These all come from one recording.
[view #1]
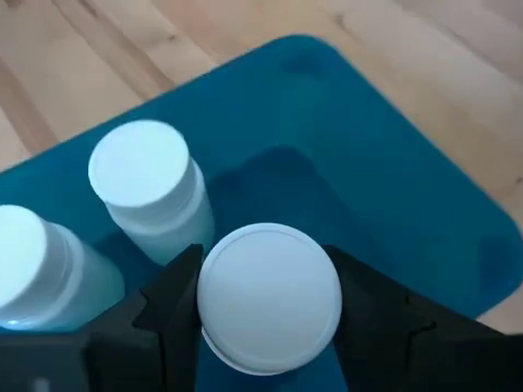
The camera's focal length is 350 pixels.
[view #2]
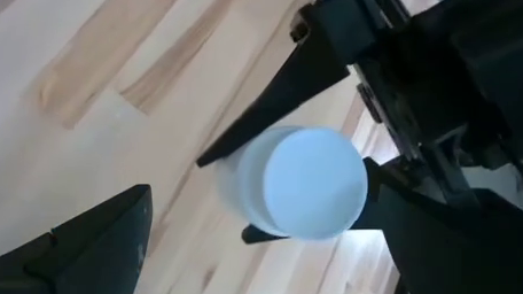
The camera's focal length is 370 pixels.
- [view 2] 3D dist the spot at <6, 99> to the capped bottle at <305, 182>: 235 mm
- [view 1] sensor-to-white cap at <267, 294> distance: 83 mm
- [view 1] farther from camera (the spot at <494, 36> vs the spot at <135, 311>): the spot at <494, 36>
